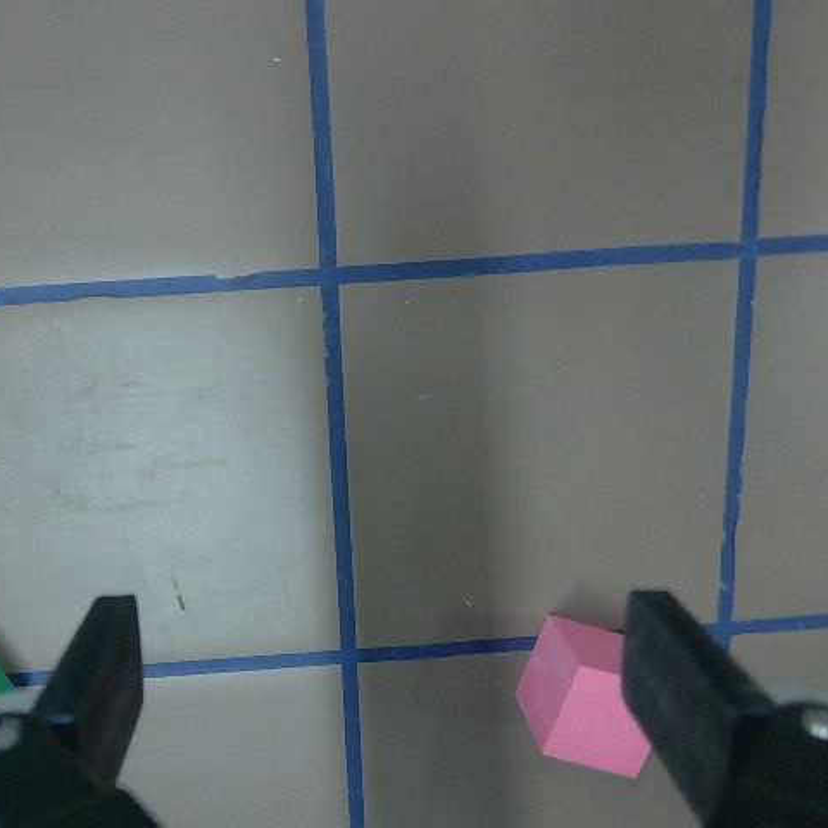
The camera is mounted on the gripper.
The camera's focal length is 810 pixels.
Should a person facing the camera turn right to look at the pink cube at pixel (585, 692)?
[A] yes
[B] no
B
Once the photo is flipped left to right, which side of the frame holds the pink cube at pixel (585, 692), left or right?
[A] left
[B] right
A
